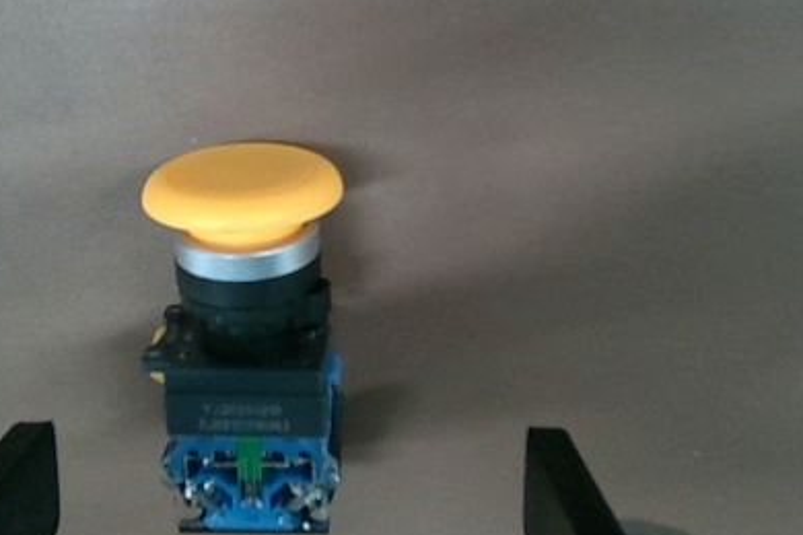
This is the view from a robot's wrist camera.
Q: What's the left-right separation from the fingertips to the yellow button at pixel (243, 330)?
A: Left 0.011 m
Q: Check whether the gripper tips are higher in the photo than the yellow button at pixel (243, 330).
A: No
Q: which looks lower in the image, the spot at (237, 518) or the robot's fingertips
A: The spot at (237, 518)
